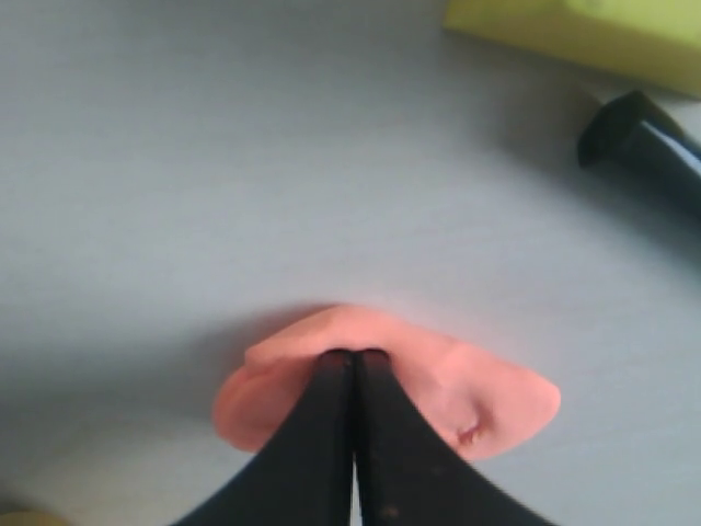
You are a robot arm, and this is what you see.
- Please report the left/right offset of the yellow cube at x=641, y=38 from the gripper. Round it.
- I'd say 4 centimetres right.
